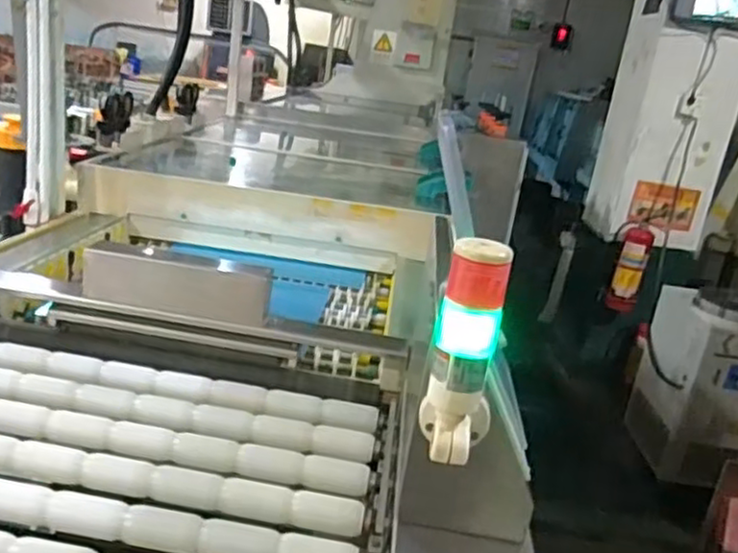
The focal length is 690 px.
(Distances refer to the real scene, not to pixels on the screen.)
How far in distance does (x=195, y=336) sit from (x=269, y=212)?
0.639 m

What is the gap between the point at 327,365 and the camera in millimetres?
1274

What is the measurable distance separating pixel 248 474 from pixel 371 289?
2.738 ft

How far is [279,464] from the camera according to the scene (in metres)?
0.925

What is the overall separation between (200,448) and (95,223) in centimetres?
98.3

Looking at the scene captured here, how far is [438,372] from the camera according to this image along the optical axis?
60.8cm

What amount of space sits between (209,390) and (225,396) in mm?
28

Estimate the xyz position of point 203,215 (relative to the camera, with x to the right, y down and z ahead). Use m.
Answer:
(-0.432, -0.158, 1.773)

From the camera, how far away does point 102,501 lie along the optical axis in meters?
0.783

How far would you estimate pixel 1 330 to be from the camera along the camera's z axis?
1.163 metres

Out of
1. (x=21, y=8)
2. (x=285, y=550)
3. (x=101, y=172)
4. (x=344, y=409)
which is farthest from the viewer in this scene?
(x=101, y=172)

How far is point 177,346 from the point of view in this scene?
115.2 cm

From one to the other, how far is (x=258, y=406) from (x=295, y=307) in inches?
17.89

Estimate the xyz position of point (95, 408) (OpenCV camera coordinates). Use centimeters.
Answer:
(-39.8, 19.2, 98.2)

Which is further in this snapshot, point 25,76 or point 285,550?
point 25,76

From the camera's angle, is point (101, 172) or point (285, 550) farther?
point (101, 172)

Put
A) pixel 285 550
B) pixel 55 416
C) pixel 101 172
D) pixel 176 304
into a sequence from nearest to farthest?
pixel 285 550
pixel 55 416
pixel 176 304
pixel 101 172

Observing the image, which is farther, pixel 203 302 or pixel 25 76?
pixel 25 76

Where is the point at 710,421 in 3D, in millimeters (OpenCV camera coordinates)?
(1277, 546, 2600)

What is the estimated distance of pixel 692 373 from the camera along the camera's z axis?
2.623m

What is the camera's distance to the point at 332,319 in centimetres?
145.6

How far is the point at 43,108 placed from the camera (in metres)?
1.602

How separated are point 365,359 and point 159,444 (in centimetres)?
45.6
